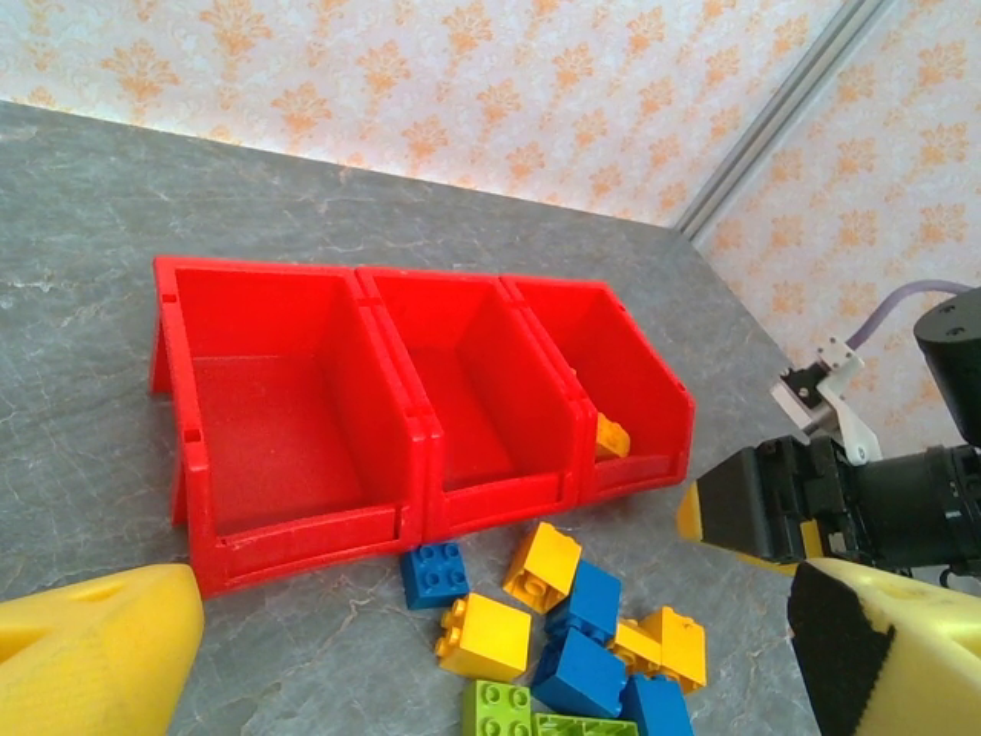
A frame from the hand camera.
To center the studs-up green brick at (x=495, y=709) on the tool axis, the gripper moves 0.3 centimetres right and 21.8 centimetres down.
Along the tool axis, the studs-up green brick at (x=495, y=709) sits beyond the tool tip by 13.1 centimetres.
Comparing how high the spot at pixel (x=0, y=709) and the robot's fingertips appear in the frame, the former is lower.
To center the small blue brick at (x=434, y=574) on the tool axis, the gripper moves 3.2 centimetres left and 18.1 centimetres down.
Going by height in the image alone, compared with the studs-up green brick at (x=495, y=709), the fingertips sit higher.
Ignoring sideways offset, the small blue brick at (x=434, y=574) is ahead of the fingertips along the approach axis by 18.7 centimetres.
